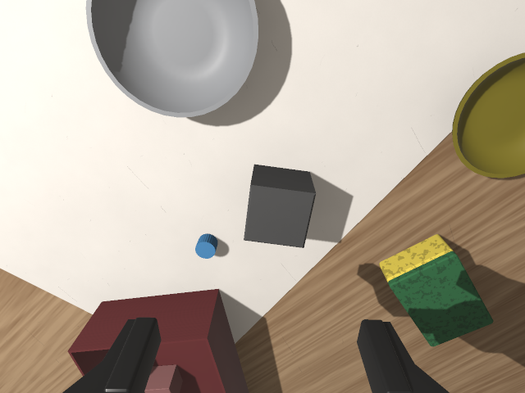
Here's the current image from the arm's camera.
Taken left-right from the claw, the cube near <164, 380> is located 4.0 inches left.
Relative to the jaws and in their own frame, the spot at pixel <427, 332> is 5.7 inches right, 5.2 inches down and 4.2 inches forward.
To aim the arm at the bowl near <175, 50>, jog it 2.3 inches left and 3.5 inches up.
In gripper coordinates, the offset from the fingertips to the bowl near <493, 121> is 6.5 inches right, 1.7 inches up and 5.5 inches forward.
